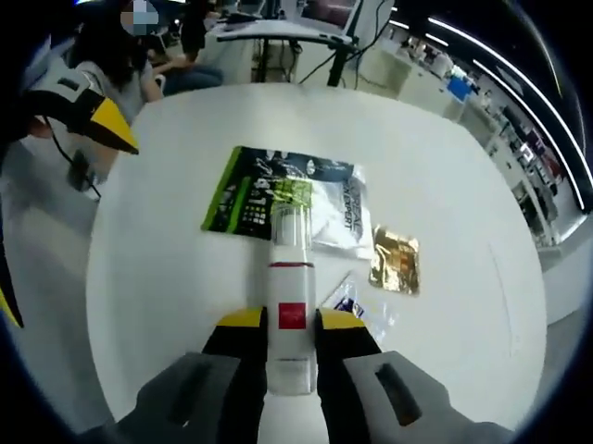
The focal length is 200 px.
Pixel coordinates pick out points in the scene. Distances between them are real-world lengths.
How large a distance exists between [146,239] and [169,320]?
81 millimetres

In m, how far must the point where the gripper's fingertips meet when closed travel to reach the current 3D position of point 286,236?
0.049

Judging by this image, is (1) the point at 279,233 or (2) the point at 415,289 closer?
(1) the point at 279,233

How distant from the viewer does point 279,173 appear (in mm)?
206

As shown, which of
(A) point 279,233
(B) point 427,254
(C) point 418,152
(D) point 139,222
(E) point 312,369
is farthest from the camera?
(C) point 418,152

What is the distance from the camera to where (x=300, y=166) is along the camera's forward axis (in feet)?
0.709

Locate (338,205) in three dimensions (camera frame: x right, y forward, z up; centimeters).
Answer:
(4.7, 19.7, 1.8)

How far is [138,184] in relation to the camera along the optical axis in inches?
6.99

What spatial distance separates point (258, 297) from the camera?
5.74 inches

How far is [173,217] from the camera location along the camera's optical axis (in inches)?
6.55

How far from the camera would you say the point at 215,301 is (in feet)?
0.454

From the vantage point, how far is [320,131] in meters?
0.263

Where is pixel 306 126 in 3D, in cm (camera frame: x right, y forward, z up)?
(2.0, 26.6, 14.3)

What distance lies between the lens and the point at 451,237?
21.0 cm

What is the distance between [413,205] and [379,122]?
0.199 metres

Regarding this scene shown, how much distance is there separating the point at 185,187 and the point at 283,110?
20.1 centimetres

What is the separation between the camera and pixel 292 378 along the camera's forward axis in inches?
3.49

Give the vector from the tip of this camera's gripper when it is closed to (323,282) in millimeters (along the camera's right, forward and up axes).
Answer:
(15, 32, 5)

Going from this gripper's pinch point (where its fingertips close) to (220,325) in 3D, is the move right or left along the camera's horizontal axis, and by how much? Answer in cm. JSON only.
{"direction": "left", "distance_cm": 4.6}

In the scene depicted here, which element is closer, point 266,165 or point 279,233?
point 279,233

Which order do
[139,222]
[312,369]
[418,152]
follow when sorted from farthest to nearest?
1. [418,152]
2. [139,222]
3. [312,369]

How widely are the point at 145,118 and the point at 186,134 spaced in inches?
5.29

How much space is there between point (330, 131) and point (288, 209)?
19.3 centimetres

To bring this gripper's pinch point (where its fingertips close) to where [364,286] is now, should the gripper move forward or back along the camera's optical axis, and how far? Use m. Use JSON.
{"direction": "forward", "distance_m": 0.034}

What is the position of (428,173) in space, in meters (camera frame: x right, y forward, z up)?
(0.230, 0.269, 0.084)

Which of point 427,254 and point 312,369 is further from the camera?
point 427,254
